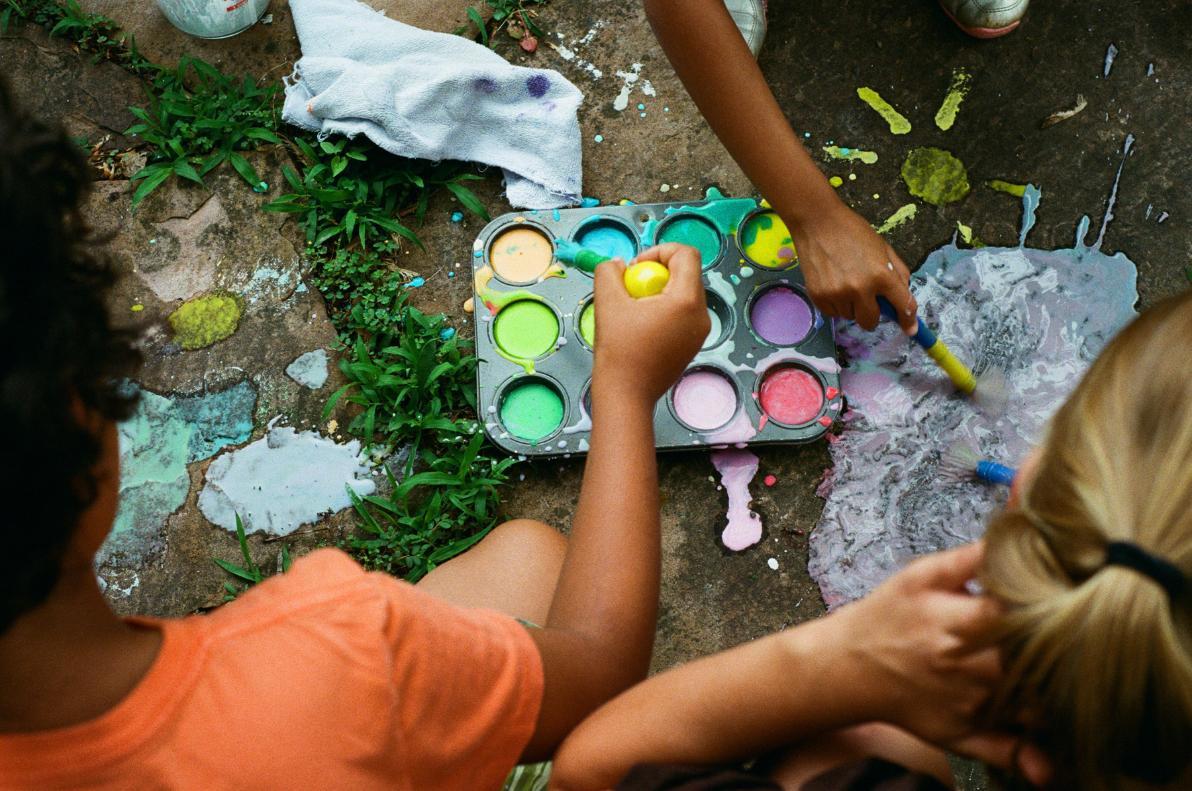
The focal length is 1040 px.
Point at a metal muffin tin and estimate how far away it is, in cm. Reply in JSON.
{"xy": [715, 356], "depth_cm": 93.0}
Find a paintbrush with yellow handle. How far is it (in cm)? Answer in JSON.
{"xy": [956, 369], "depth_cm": 89.1}
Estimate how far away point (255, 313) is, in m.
1.00
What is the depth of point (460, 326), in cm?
99.0
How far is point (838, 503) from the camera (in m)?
0.92
